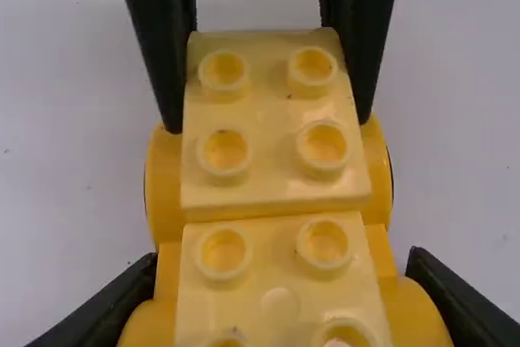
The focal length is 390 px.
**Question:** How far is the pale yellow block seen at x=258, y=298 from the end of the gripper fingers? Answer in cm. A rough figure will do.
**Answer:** 4

